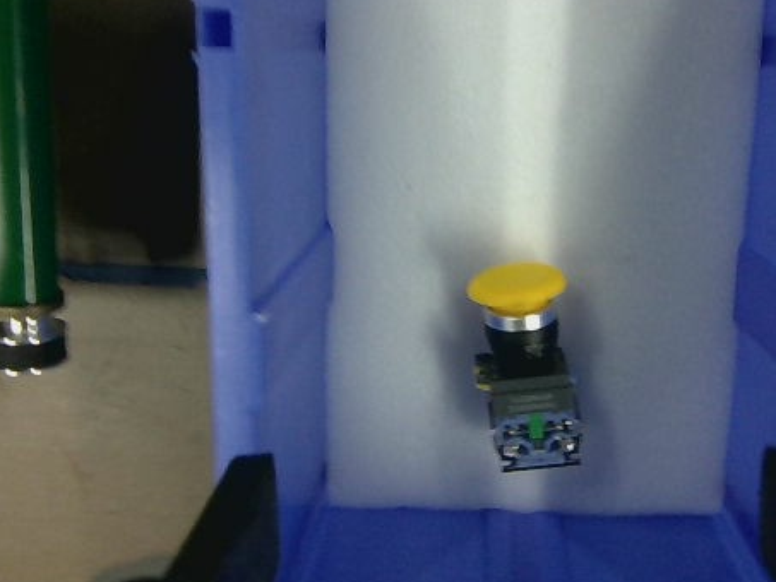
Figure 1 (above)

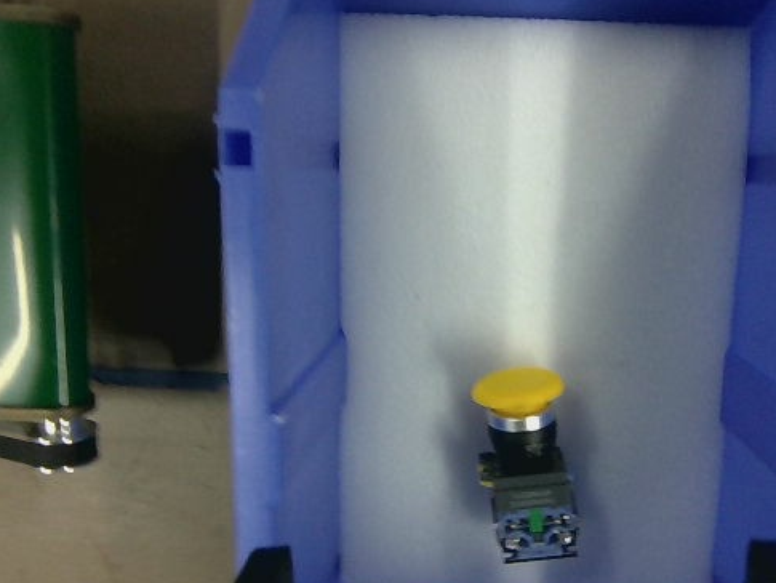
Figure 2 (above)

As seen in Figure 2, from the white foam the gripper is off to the left.
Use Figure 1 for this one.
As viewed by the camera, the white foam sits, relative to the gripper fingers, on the right.
